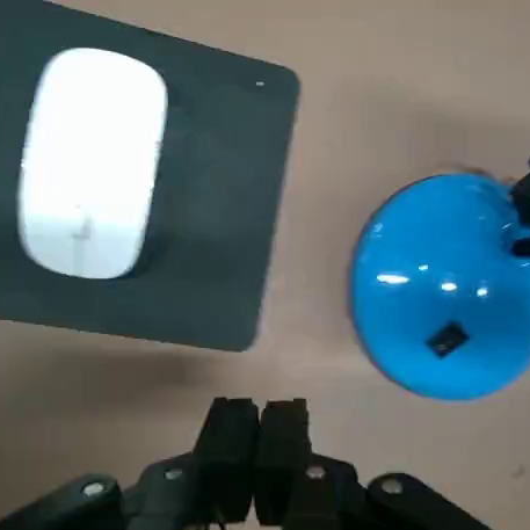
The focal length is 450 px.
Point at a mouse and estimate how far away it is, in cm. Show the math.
Location: (92, 162)
Edges: (68, 275), (110, 52)
Size in the image = √((110 - 68)² + (275 - 52)²) = 227 px
Physical size ≈ 11.3 cm
Distance = focal length × physical size / size in the image = 450 × 11.3 / 227 = 22.4 cm
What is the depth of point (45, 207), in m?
0.215
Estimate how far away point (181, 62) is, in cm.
24.1
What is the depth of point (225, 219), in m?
0.248
